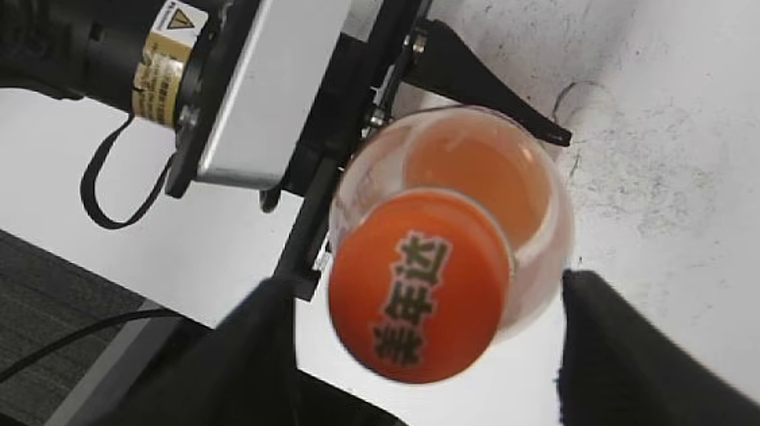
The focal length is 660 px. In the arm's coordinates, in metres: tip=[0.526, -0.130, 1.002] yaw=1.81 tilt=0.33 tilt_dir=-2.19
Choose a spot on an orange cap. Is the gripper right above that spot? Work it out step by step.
Orange cap: pixel (421, 274)
Where the gripper would land: (429, 328)
Offset right in the picture ≈ 0.003 m
Offset up in the picture ≈ 0.016 m
Picture right, in the arm's axes = (cos(yaw), sin(yaw)) = (cos(1.81), sin(1.81)) = (-0.237, 0.972)
Picture up, in the arm's axes = (-sin(yaw), cos(yaw)) = (-0.972, -0.237)
Move = offset right × picture right + offset up × picture up = 0.003 × (-0.237, 0.972) + 0.016 × (-0.972, -0.237) = (-0.016, -0.001) m
Target = tip + move = (0.526, -0.130) + (-0.016, -0.001) = (0.510, -0.131) m
Length of the move = √((-0.016)² + (-0.001)²) = 0.016 m
Lined up (within 0.02 m)? 0.016 < 0.02, so yes
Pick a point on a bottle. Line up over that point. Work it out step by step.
Bottle: pixel (451, 213)
Where the gripper would land: (429, 328)
Offset right in the picture ≈ 0.006 m
Offset up in the picture ≈ 0.024 m
Picture right, in the arm's axes = (cos(yaw), sin(yaw)) = (cos(1.81), sin(1.81)) = (-0.237, 0.972)
Picture up, in the arm's axes = (-sin(yaw), cos(yaw)) = (-0.972, -0.237)
Move = offset right × picture right + offset up × picture up = 0.006 × (-0.237, 0.972) + 0.024 × (-0.972, -0.237) = (-0.025, 0.000) m
Target = tip + move = (0.526, -0.130) + (-0.025, 0.000) = (0.501, -0.130) m
Length of the move = √((-0.025)² + 0.000²) = 0.025 m
Lined up before the move (within 0.02 m)? 0.025 ≥ 0.02, so no
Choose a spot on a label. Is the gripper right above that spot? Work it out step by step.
Label: pixel (178, 24)
Where the gripper would land: (429, 328)
Offset right in the picture ≈ -0.106 m
Offset up in the picture ≈ 0.062 m
Picture right, in the arm's axes = (cos(yaw), sin(yaw)) = (cos(1.81), sin(1.81)) = (-0.237, 0.972)
Picture up, in the arm's axes = (-sin(yaw), cos(yaw)) = (-0.972, -0.237)
Move = offset right × picture right + offset up × picture up = -0.106 × (-0.237, 0.972) + 0.062 × (-0.972, -0.237) = (-0.035, -0.118) m
Target = tip + move = (0.526, -0.130) + (-0.035, -0.118) = (0.491, -0.248) m
Length of the move = √((-0.035)² + (-0.118)²) = 0.123 m
Lined up (within 0.02 m)? 0.123 ≥ 0.02, so no
